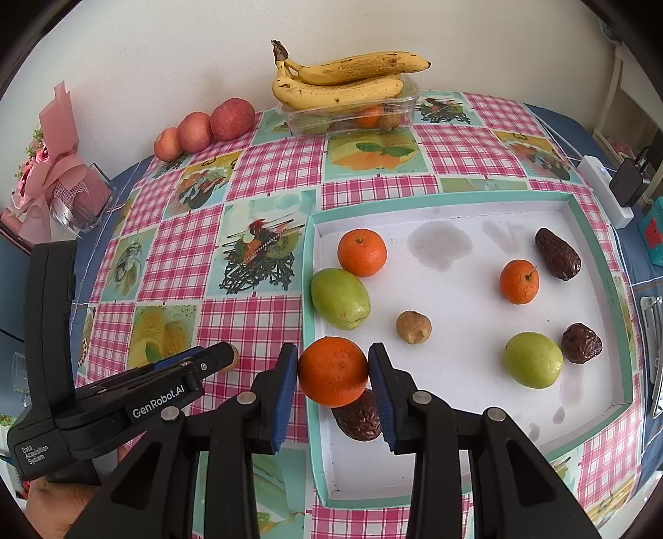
So how far is the wrinkled dark date at (359, 419) from the point at (364, 398)? Report lengths in cm. Format: JSON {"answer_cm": 1.4}
Between the shallow teal-rimmed tray at (308, 265) and the wrinkled dark date at (359, 419), which is at greater depth? Format: JSON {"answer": "shallow teal-rimmed tray"}
How far back from the lens is the tangerine at (332, 370)? Report lengths in cm. Format: JSON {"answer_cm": 11.1}
Which is nearer in depth, the point at (160, 159) or the point at (521, 191)? Format: JSON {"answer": "point at (521, 191)"}
Estimate the distance between the camera and the point at (230, 219). Report lengths in cm. Format: JSON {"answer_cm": 27.0}
Please report the distance between the lens and the point at (324, 310). Report lengths in cm. Format: JSON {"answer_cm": 17.5}
Give an estimate of the distance between the shallow teal-rimmed tray at (308, 265) and the tangerine at (332, 370). Report lengths in cm. Format: JSON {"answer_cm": 10.6}
Can you estimate how far the point at (521, 191) is from the point at (160, 159)? Report lengths in cm. Format: JSON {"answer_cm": 57.2}
